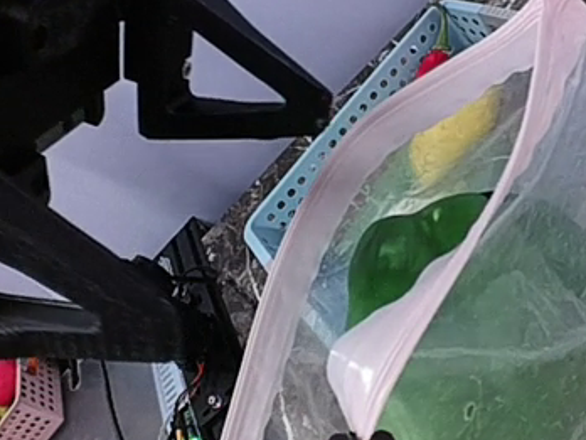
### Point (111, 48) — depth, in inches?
7.2 in

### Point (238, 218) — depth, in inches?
28.0 in

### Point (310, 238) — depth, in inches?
7.1 in

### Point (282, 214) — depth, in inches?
21.3 in

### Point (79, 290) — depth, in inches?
3.9 in

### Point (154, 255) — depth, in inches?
31.9 in

